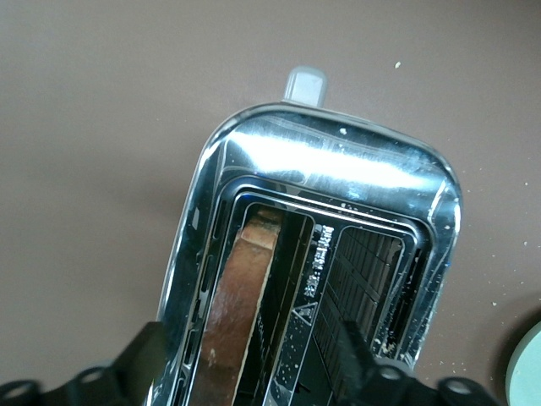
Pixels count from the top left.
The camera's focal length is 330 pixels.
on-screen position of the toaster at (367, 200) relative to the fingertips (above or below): Above
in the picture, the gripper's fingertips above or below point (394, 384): Above
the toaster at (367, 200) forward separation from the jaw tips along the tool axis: 0.013 m
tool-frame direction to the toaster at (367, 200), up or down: Up
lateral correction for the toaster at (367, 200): Right
